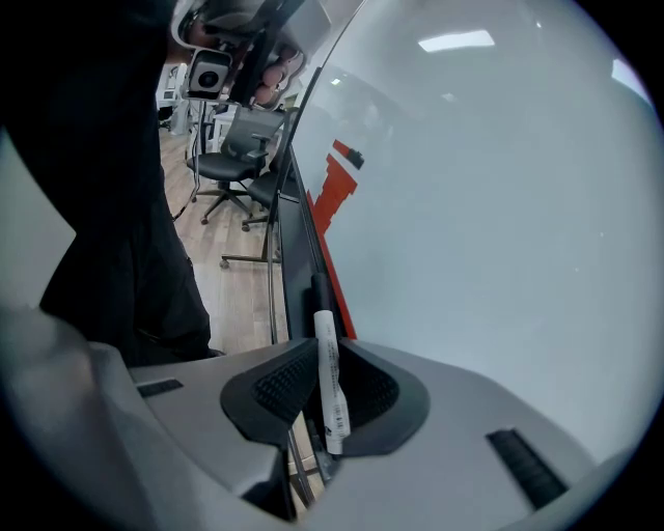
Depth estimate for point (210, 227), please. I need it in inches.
Around 43.7 in.
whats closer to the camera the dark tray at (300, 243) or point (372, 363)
Point (372, 363).
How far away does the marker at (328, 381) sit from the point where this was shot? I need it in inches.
Around 3.9 in.
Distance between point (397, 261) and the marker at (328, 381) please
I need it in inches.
Around 3.9 in.
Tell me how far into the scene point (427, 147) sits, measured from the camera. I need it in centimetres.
Around 8.0 cm.
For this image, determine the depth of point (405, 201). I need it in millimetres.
Around 100 mm.
